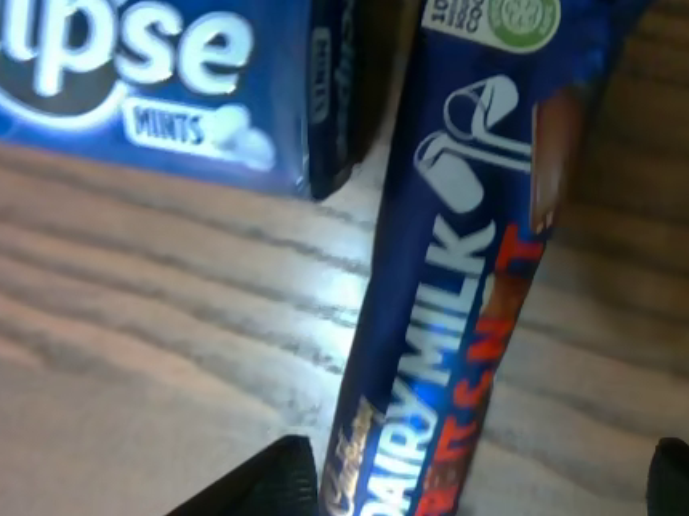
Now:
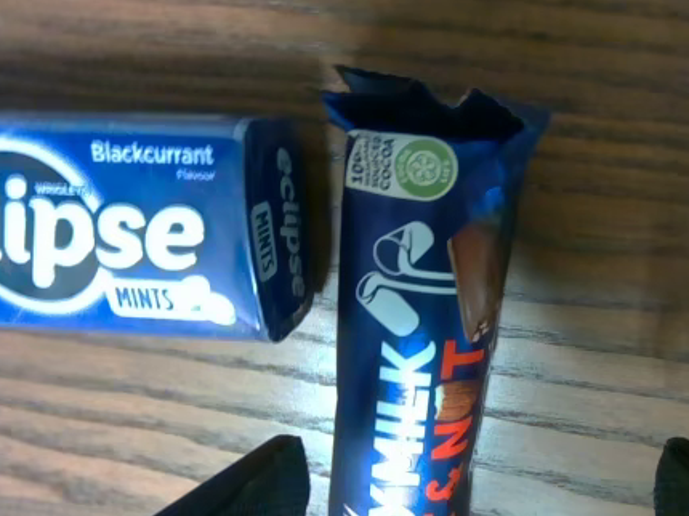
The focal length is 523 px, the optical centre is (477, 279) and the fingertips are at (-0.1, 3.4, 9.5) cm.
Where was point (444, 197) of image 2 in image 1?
[539, 52]
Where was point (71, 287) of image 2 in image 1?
[81, 102]
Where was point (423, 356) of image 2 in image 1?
[480, 239]
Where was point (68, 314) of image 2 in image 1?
[73, 135]
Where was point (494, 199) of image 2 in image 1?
[592, 65]
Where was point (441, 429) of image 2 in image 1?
[483, 326]
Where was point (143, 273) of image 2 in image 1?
[170, 93]
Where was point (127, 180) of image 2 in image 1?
out of view
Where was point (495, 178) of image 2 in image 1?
[598, 39]
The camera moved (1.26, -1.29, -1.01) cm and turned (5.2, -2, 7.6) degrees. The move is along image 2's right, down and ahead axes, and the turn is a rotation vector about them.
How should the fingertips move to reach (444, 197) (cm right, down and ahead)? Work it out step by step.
Match in image 1: (539, 52)
Lens distortion: small
Corrected for the turn = (539, 52) rotated by (-5.2, 2, -7.6) degrees = (528, 98)
Parallax in y = 98 - 197 = -99 px
Pixels from centre = 98 - 279 = -181 px
Depth = (focal length * move down - pixels from centre * move ahead) / parallax = (523 * (-1.29) - (-181) * (-1.01)) / (-99) = (-674.67 - 182.81) / (-99) = -857.48 / (-99) = 8.7 cm
Right of the camera = (x - centre x) * depth / focal length = (444 - 477) * 8.7 / 523 = -0.5 cm
Down from the camera = (y - centre y) * depth / focal length = (197 - 279) * 8.7 / 523 = -1.4 cm
From the fingertips = (right, down, depth) - fingertips = (-0.5, -1.4, 8.7) - (-0.1, 3.4, 9.5) = (-0.4, -4.8, -0.8) cm
Between the fingers? no
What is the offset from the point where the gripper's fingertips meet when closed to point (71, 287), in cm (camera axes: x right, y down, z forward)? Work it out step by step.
Match in image 1: (81, 102)
Lens distortion: small
Corrected for the turn = (81, 102) rotated by (-5.2, 2, -7.6) degrees = (101, 207)
Parallax in y = 207 - 287 = -80 px
Pixels from centre = 207 - 279 = -72 px
Depth = (focal length * move down - pixels from centre * move ahead) / parallax = (523 * (-1.29) - (-72) * (-1.01)) / (-80) = (-674.67 - 72.72) / (-80) = -747.39 / (-80) = 9.3 cm
Right of the camera = (x - centre x) * depth / focal length = (71 - 477) * 9.3 / 523 = -7.2 cm
Down from the camera = (y - centre y) * depth / focal length = (287 - 279) * 9.3 / 523 = 0.1 cm
From the fingertips = (right, down, depth) - fingertips = (-7.2, 0.1, 9.3) - (-0.1, 3.4, 9.5) = (-7.1, -3.3, -0.2) cm
Between the fingers? no
